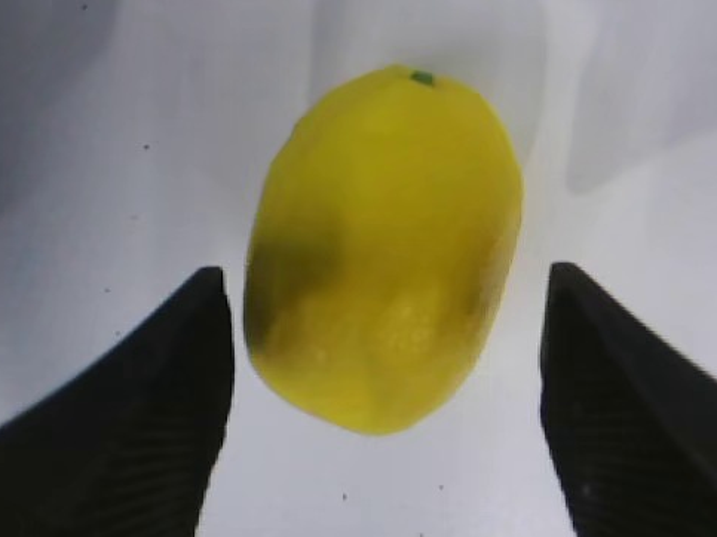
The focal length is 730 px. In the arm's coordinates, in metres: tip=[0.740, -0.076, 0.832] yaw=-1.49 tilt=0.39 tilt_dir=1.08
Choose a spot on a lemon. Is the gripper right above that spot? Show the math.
Lemon: at (385, 249)
Where the gripper would land: (381, 314)
Gap right in the image ≈ 0.000 m
Gap up in the image ≈ 0.012 m
Image right, in the arm's axes = (cos(yaw), sin(yaw)) = (cos(-1.49), sin(-1.49)) = (0.081, -0.997)
Image up, in the arm's axes = (-sin(yaw), cos(yaw)) = (0.997, 0.081)
Move = gap right × image right + gap up × image up = 0.000 × (0.081, -0.997) + 0.012 × (0.997, 0.081) = (0.012, 0.001) m
Target = tip + move = (0.740, -0.076) + (0.012, 0.001) = (0.752, -0.075) m
Distance to move = √(0.012² + 0.001²) = 0.012 m
Lined up (within 0.02 m)? 0.012 < 0.02, so yes
